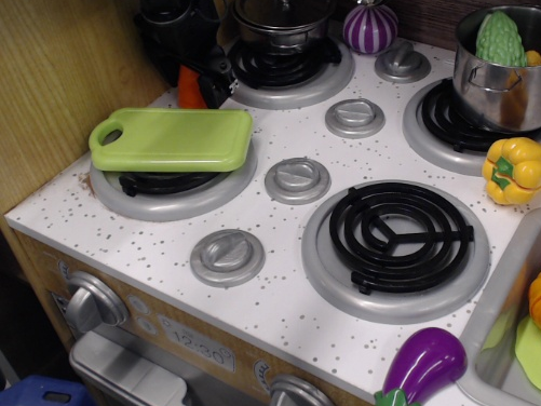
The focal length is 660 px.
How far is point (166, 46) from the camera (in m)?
0.534
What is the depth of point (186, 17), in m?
0.506
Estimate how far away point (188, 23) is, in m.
0.512
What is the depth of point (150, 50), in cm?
55.6
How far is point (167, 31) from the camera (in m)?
0.510
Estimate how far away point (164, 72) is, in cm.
58.1
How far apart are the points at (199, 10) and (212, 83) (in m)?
0.058
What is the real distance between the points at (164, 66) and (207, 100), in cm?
5.3
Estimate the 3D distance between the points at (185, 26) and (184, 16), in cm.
1.6
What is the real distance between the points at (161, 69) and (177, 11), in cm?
9.3
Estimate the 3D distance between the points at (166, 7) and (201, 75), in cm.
6.8
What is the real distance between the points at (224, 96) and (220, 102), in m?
0.006
